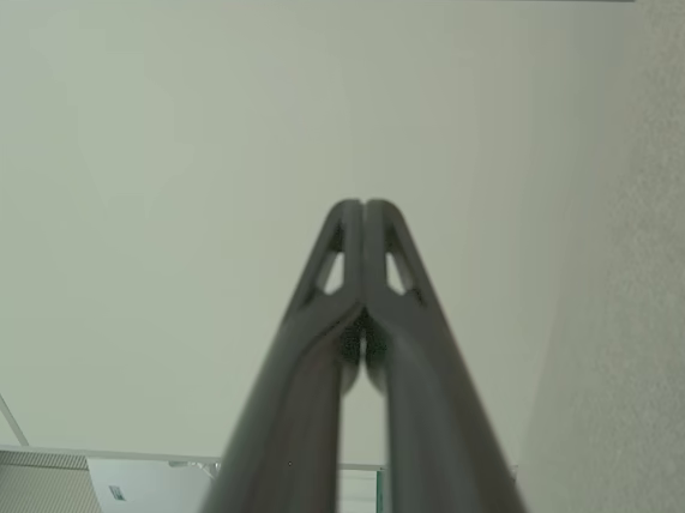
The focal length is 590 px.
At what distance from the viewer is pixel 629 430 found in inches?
13.31

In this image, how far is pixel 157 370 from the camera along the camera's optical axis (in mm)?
1077

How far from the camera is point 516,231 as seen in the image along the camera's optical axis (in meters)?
0.827

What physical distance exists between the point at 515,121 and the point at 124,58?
19.36 inches

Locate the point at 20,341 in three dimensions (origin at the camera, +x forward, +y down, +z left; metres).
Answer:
(1.060, 0.143, 0.554)

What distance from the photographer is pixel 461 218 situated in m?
0.821

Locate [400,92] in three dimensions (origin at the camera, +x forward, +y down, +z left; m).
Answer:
(0.709, -0.203, -0.071)

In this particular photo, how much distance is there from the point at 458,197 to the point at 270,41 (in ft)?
1.059

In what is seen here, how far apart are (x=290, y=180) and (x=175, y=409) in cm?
56.7

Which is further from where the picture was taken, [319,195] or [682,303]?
[319,195]

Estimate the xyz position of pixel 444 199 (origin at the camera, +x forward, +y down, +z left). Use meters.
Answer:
(0.802, -0.080, -0.140)

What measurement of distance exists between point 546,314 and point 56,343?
81.8 centimetres

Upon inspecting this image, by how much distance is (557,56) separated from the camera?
66.1 centimetres

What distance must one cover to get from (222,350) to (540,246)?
551 millimetres

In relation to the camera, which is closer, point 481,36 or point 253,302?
point 481,36

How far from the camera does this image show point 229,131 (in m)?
0.762

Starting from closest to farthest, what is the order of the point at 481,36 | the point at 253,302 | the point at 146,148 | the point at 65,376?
the point at 481,36 < the point at 146,148 < the point at 253,302 < the point at 65,376

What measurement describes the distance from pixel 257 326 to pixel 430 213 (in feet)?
1.159

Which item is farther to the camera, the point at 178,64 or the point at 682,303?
the point at 178,64

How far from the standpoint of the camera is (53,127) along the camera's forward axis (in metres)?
0.780

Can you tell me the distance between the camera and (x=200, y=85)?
2.380 ft

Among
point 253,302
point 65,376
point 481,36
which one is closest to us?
point 481,36

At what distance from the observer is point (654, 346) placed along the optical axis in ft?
0.991
